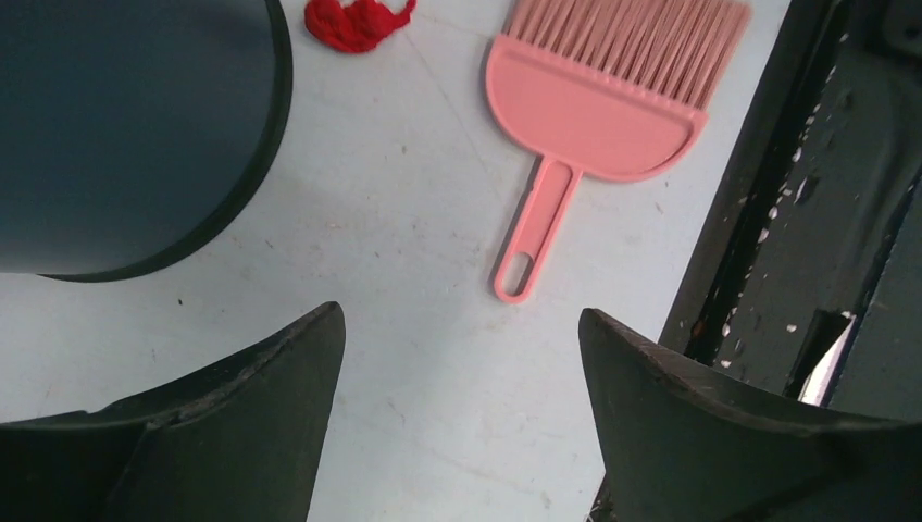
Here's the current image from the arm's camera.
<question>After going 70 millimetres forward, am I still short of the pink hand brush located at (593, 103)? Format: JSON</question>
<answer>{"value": true}</answer>
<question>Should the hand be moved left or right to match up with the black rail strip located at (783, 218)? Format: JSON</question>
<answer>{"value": "right"}</answer>
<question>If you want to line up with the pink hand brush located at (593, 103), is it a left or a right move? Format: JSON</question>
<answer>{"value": "right"}</answer>
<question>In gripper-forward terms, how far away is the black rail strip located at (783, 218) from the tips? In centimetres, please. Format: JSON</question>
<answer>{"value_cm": 9.3}</answer>
